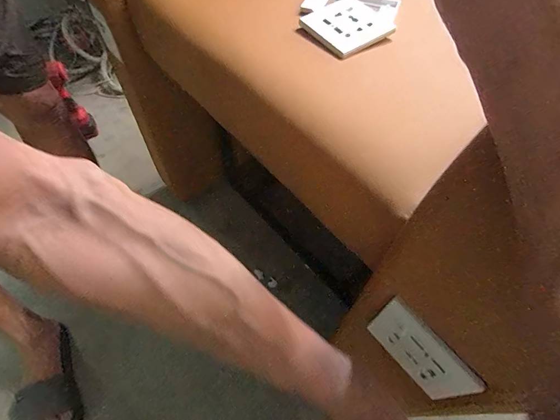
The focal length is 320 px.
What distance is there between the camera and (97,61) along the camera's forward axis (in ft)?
4.48

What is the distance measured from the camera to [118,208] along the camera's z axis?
215 mm

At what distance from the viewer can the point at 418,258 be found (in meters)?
0.25

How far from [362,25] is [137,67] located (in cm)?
40.6

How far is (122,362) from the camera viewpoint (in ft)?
2.53

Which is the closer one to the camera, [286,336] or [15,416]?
[286,336]

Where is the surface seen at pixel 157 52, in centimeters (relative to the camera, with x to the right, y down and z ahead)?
(-20.3, -26.1, 53.1)

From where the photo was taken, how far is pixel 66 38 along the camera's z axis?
51.48 inches

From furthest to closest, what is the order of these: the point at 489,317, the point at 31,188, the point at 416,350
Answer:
the point at 416,350 > the point at 489,317 > the point at 31,188

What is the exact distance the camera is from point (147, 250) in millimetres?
212

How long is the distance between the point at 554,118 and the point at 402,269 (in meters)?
0.17

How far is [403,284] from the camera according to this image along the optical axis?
266 millimetres

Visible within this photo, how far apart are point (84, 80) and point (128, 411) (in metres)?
1.27

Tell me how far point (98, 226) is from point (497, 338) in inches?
10.70

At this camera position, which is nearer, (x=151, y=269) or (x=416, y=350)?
(x=151, y=269)

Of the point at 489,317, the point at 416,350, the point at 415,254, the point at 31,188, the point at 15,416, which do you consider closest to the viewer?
the point at 31,188

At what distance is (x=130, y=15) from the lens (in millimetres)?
526

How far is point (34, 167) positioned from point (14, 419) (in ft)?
2.60

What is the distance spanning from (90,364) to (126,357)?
2.95 inches

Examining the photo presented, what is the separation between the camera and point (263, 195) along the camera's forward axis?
0.66 m

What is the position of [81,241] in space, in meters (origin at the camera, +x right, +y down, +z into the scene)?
(-0.123, 0.020, 0.198)

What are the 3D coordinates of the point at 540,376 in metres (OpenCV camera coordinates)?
(0.160, 0.103, 0.198)

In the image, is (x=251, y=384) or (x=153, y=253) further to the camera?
(x=251, y=384)
